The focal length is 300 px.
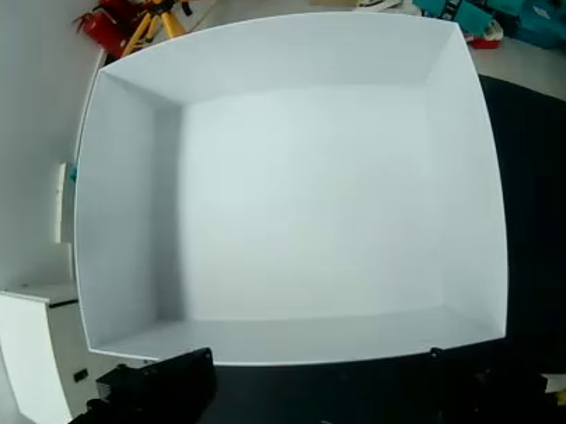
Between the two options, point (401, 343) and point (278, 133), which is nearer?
point (401, 343)

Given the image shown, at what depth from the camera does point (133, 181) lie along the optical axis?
33.4 cm

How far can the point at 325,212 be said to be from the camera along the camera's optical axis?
336 mm

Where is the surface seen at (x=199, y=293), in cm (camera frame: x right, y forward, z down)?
(-10.4, 34.6, 9.7)

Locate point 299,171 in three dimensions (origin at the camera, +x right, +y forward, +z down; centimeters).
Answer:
(1.8, 34.5, -4.8)

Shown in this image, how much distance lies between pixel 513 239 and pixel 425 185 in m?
0.154

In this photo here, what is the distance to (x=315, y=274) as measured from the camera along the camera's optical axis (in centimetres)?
33.0

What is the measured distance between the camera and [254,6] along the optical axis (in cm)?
127.6

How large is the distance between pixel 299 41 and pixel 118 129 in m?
0.222

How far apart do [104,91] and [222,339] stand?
0.299 m

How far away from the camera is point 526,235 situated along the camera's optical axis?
307 mm

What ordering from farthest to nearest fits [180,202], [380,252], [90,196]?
[180,202], [380,252], [90,196]

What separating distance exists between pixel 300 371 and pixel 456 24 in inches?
16.82

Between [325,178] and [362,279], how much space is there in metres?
0.124

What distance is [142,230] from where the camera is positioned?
0.345 metres

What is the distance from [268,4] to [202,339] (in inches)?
61.72

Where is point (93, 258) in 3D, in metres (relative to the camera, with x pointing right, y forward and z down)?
(-0.195, 0.254, 0.039)

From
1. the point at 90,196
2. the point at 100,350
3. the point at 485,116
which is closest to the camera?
the point at 485,116

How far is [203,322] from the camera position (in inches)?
13.11

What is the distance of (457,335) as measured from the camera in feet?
0.667

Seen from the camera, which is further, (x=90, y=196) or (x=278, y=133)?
(x=278, y=133)

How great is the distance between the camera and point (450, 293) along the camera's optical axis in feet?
0.926
